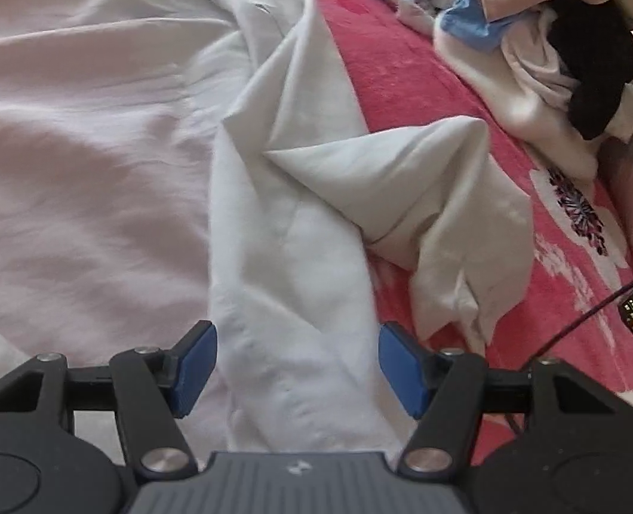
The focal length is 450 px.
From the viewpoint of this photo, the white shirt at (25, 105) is 17.6 cm away.
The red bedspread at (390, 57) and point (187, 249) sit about 33.1 cm from each other.
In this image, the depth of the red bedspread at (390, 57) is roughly 41.8 cm.
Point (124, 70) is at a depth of 21.9 cm.
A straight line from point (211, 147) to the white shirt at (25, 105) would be 10.1 cm long.
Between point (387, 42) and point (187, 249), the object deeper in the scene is point (387, 42).
